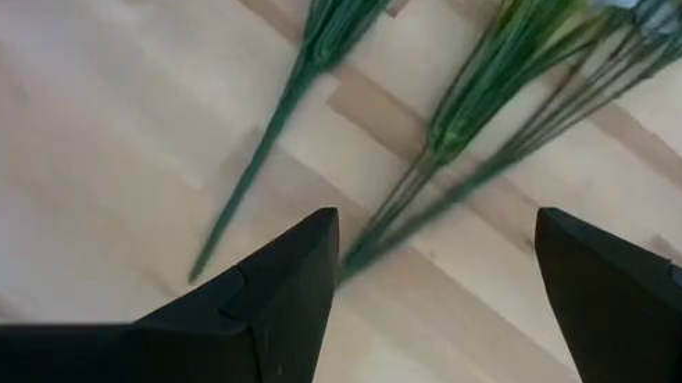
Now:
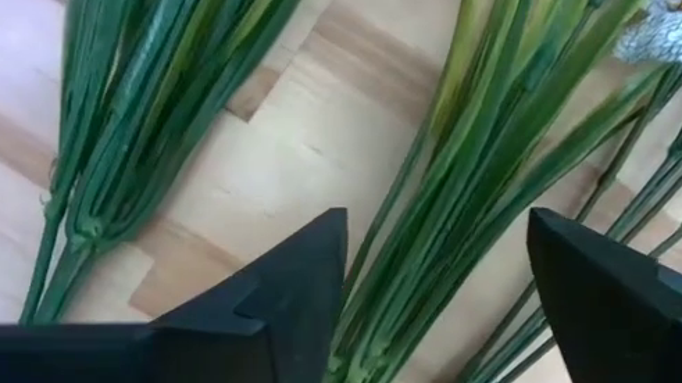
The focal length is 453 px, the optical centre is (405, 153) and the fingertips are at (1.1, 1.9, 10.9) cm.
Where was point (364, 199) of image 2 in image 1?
[451, 65]
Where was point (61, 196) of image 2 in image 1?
[310, 39]
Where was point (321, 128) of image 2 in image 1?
[430, 25]
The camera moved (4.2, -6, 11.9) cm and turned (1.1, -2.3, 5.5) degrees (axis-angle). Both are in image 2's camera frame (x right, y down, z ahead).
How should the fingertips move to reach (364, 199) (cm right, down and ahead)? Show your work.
Match in image 1: (451, 65)
Lens distortion: small
Without the rotation = (451, 65) rotated by (-1.1, 2.3, -5.5) degrees = (461, 69)
Parallax in y = 69 − 199 = -130 px
Pixels from centre = 69 − 153 = -84 px
Depth = (focal length × move down − pixels from centre × move ahead) / parallax = (453 × (-6) − (-84) × 11.9) / (-130) = (-2718 − (-999.6)) / (-130) = -1718.4 / (-130) = 13.2 cm
Right of the camera = (x − centre x) × depth / focal length = (364 − 405) × 13.2 / 453 = -1.2 cm
Down from the camera = (y − centre y) × depth / focal length = (199 − 153) × 13.2 / 453 = 1.3 cm
From the fingertips = (right, down, depth) − fingertips = (-1.2, 1.3, 13.2) − (1.1, 1.9, 10.9) = (-2.3, -0.6, 2.3) cm
Would the fingertips close on that exact spot? no
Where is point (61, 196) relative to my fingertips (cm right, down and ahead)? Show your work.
Match in image 1: (310, 39)
Lens distortion: small
Without the rotation = (310, 39) rotated by (-1.1, 2.3, -5.5) degrees = (319, 58)
Parallax in x = 319 − 61 = 258 px
Pixels from centre = 319 − 405 = -86 px
Depth = (focal length × move right − pixels from centre × move ahead) / parallax = (453 × 4.2 − (-86) × 11.9) / 258 = (1902.6 − (-1023.4)) / 258 = 2926 / 258 = 11.3 cm
Right of the camera = (x − centre x) × depth / focal length = (61 − 405) × 11.3 / 453 = -8.6 cm
Down from the camera = (y − centre y) × depth / focal length = (196 − 153) × 11.3 / 453 = 1.1 cm
From the fingertips = (right, down, depth) − fingertips = (-8.6, 1.1, 11.3) − (1.1, 1.9, 10.9) = (-9.7, -0.8, 0.4) cm
Would the fingertips close on that exact spot? no
